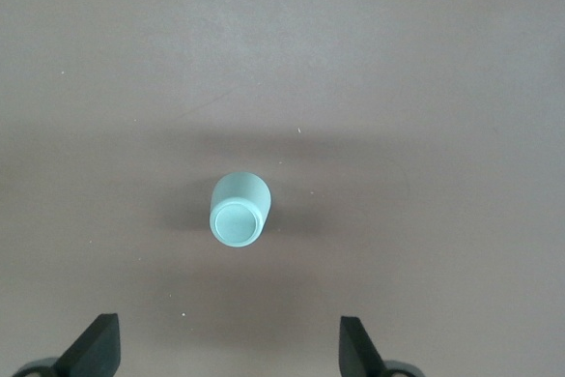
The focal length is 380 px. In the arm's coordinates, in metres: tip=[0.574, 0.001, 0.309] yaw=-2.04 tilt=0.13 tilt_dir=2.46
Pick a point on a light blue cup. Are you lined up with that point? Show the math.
Light blue cup: pixel (241, 196)
Going straight down, the gripper lands at: (253, 181)
Gap right in the picture ≈ -0.011 m
Gap up in the picture ≈ -0.005 m
Picture right, in the arm's axes = (cos(yaw), sin(yaw)) = (cos(-2.04), sin(-2.04)) = (-0.452, -0.892)
Picture up, in the arm's axes = (-sin(yaw), cos(yaw)) = (0.892, -0.452)
Move = gap right * picture right + gap up * picture up = -0.011 * (-0.452, -0.892) + (-0.005) * (0.892, -0.452) = (0.001, 0.012) m
New position = tip + move = (0.574, 0.001) + (0.001, 0.012) = (0.575, 0.013) m
Distance to move = sqrt(0.001^2 + 0.012^2) = 0.012 m
Lined up (within 0.02 m)? 0.012 < 0.02, so yes
